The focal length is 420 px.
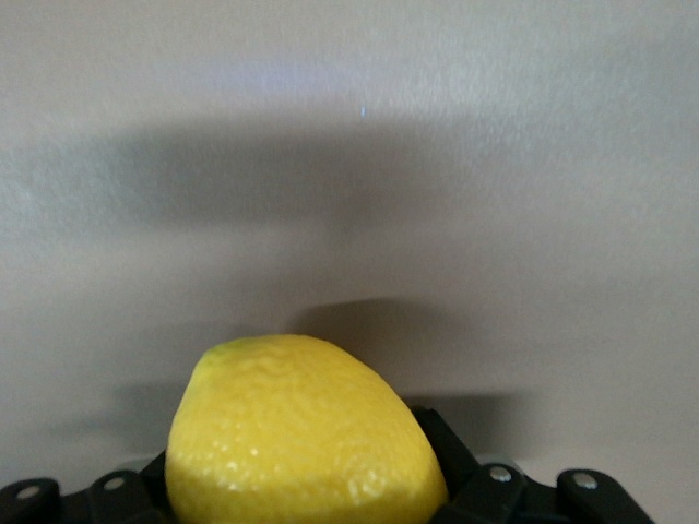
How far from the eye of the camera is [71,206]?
0.439ft

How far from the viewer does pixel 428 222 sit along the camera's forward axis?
0.128 meters

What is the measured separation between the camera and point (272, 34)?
0.118 m

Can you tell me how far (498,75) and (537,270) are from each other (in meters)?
0.058

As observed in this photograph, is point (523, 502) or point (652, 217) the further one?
point (652, 217)

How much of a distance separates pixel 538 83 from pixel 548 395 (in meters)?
0.098

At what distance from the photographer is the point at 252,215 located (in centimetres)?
13.1

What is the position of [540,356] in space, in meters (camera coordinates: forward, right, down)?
(0.136, 0.061, 0.030)

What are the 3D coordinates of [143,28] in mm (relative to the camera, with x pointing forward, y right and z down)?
(119, -59, -67)

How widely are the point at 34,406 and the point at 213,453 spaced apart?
0.100 metres

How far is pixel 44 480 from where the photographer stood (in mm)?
104

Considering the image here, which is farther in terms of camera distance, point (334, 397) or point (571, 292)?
point (571, 292)

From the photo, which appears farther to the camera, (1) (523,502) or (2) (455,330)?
(2) (455,330)

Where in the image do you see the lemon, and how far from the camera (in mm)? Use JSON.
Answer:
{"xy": [300, 438], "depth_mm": 99}

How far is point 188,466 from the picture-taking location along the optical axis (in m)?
0.099

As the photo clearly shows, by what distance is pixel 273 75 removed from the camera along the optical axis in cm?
12.1

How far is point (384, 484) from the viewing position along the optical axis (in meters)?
0.097

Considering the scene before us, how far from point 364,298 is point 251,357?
4.1 cm
